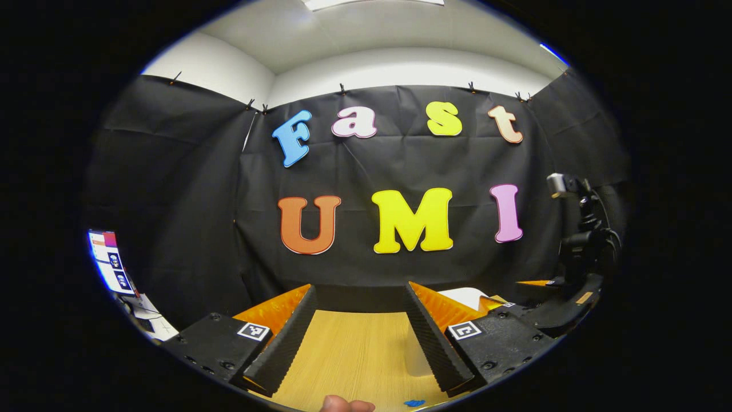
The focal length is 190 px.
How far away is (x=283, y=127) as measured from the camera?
31.03 inches

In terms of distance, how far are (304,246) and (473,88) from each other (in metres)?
1.349

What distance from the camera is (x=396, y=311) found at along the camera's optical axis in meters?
0.698

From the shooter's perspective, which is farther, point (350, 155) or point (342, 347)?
point (350, 155)

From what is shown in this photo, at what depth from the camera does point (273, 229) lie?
750 millimetres

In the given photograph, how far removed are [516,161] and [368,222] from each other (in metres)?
0.783

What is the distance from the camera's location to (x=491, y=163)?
68.2 centimetres

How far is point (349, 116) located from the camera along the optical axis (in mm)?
779

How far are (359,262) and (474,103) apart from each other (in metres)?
1.133

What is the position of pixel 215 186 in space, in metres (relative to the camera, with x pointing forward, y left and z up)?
(0.639, 0.687, 0.121)

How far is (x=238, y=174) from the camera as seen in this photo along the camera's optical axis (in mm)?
772

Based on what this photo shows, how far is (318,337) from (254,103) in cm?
146.1

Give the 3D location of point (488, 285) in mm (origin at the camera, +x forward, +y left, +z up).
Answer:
(627, -568, -391)

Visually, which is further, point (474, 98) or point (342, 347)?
point (474, 98)

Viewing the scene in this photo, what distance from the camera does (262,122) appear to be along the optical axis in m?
0.818

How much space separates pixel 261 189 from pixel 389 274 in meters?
0.726

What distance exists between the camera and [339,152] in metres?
0.762

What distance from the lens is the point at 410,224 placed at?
28.64 inches

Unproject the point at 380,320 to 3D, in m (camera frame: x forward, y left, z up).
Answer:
(0.626, -0.067, -0.520)

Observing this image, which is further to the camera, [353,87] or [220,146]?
[353,87]

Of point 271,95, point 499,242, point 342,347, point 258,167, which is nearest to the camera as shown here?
point 342,347

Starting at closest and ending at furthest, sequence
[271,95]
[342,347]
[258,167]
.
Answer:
[342,347], [258,167], [271,95]

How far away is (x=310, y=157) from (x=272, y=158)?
0.690 ft
